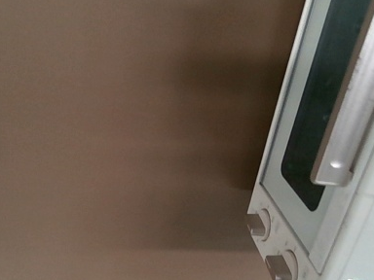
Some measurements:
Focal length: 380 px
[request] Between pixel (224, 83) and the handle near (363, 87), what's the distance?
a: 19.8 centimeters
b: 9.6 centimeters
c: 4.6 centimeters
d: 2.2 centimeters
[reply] a
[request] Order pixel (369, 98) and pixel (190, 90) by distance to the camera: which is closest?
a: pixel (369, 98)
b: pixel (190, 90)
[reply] a
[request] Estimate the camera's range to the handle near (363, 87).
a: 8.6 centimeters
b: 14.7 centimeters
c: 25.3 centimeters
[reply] c
